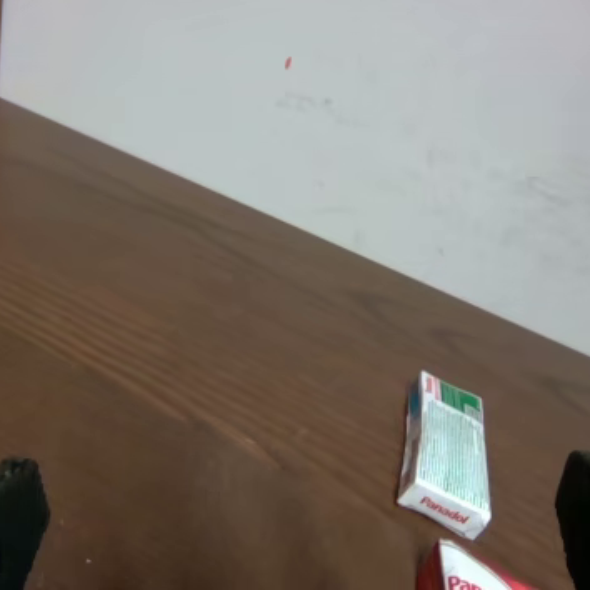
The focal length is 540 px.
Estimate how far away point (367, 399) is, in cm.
41.0
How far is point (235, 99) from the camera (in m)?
0.601
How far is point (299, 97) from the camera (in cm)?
58.0
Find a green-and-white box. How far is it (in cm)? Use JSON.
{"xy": [445, 470], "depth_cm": 32.4}
